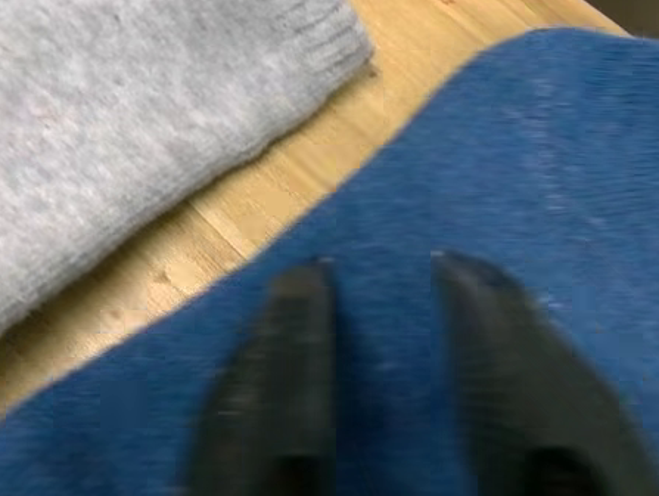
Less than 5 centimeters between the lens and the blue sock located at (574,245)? No
